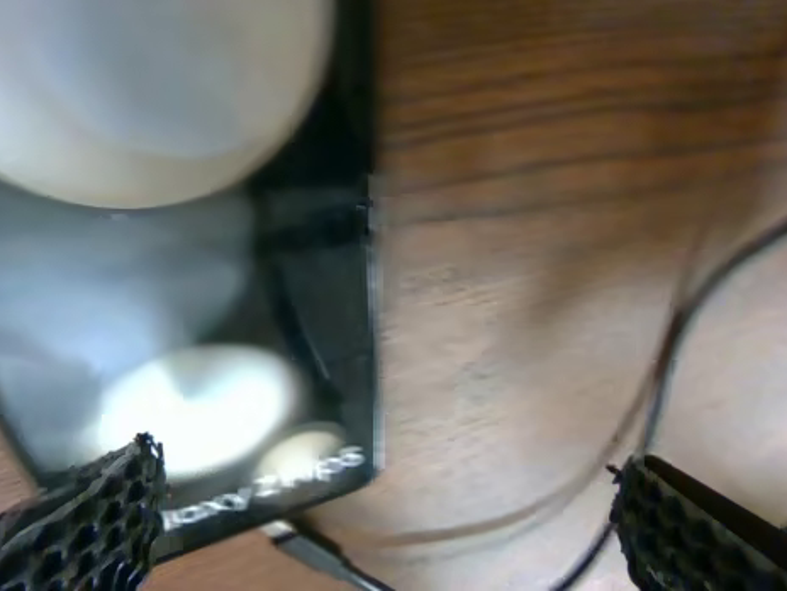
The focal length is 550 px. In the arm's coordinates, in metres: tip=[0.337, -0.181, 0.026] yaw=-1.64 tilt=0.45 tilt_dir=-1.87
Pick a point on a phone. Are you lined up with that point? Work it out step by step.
Phone: at (318, 321)
Going straight down, the gripper lands at: (330, 361)
Gap right in the picture ≈ -0.002 m
Gap up in the picture ≈ 0.012 m
Picture right, in the arm's axes = (cos(yaw), sin(yaw)) = (cos(-1.64), sin(-1.64)) = (-0.069, -0.998)
Picture up, in the arm's axes = (-sin(yaw), cos(yaw)) = (0.998, -0.069)
Move = gap right × picture right + gap up × picture up = -0.002 × (-0.069, -0.998) + 0.012 × (0.998, -0.069) = (0.012, 0.001) m
New position = tip + move = (0.337, -0.181) + (0.012, 0.001) = (0.349, -0.180) m
Distance to move = √(0.012² + 0.001²) = 0.012 m
Lined up (within 0.02 m)? 0.012 < 0.02, so yes
